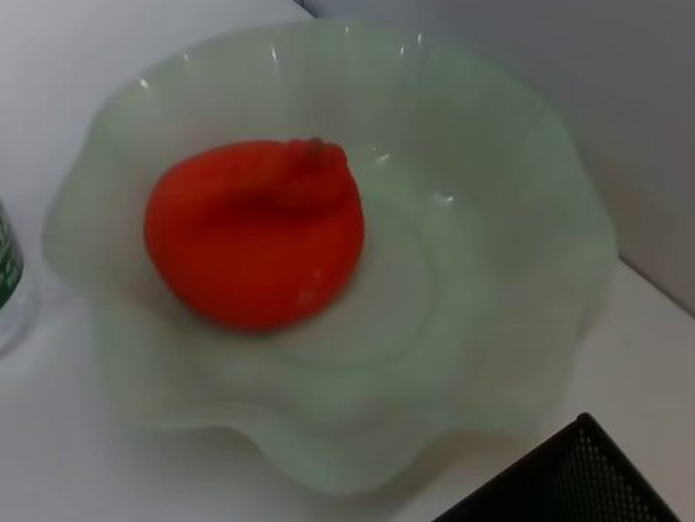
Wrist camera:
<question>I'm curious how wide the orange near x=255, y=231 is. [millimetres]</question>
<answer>86 mm</answer>
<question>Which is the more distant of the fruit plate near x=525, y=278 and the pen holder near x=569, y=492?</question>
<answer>the fruit plate</answer>
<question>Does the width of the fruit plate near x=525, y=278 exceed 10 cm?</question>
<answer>yep</answer>
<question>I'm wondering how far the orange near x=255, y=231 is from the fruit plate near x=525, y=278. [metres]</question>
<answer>0.117 m</answer>
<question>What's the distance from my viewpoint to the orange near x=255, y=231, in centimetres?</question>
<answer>33.6 cm</answer>
